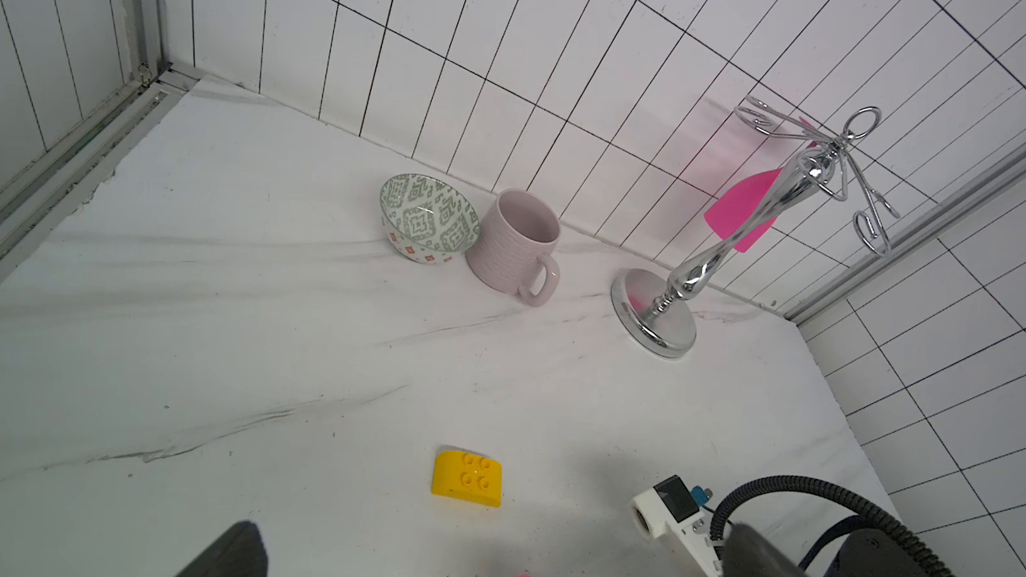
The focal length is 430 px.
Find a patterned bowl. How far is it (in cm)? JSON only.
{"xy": [430, 222], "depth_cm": 51.9}
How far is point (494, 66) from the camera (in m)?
0.56
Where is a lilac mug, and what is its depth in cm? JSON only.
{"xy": [503, 246], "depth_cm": 49.5}
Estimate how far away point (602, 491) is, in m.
0.44
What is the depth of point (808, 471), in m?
0.63
